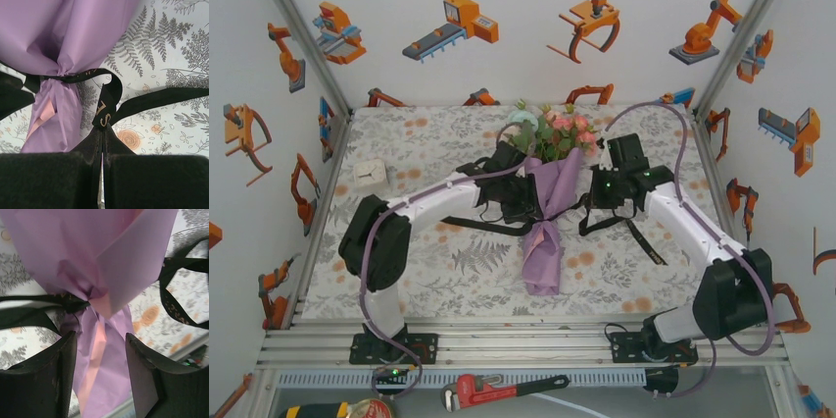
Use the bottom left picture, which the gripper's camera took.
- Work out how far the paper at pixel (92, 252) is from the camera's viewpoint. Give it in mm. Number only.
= 125
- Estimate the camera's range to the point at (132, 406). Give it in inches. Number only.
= 17.0
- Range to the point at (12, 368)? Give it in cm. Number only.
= 7.0
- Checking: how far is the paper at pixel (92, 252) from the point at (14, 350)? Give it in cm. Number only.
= 14.8
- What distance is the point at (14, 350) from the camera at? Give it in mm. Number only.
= 195
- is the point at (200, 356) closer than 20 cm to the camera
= Nope
